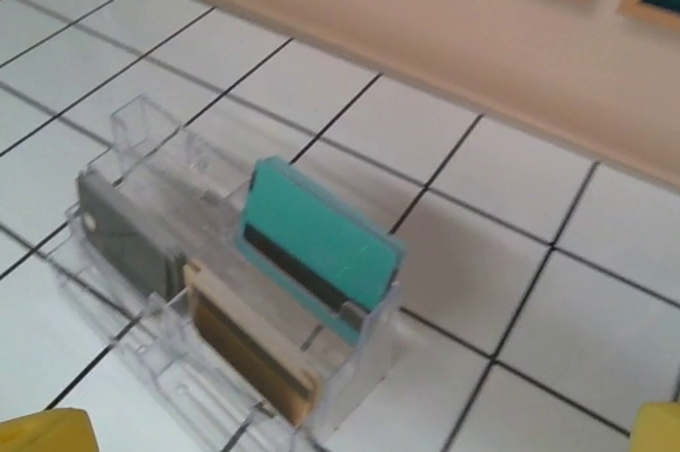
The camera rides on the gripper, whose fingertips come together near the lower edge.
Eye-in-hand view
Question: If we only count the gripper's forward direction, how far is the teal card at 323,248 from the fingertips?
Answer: 15.4 cm

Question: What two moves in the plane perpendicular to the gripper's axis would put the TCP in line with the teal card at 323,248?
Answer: 1.5 cm to the left, then 4.6 cm down

